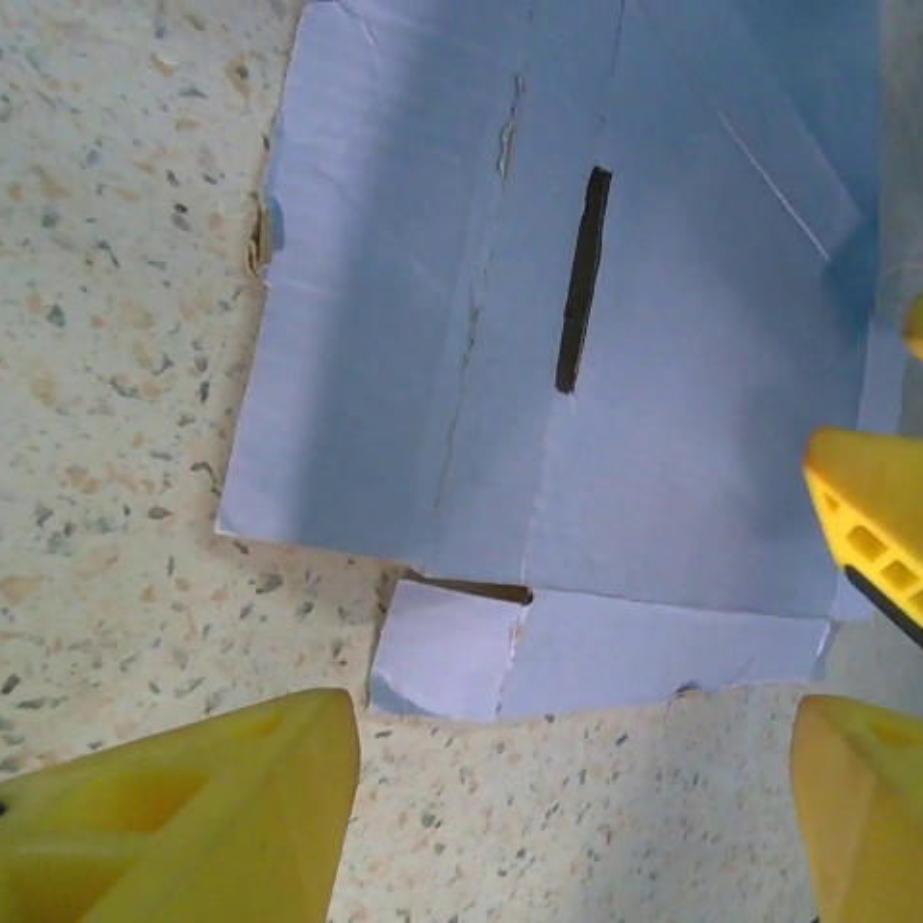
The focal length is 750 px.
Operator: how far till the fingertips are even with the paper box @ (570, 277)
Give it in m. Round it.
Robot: 0.10
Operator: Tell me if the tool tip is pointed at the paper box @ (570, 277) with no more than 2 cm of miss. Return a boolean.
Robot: false
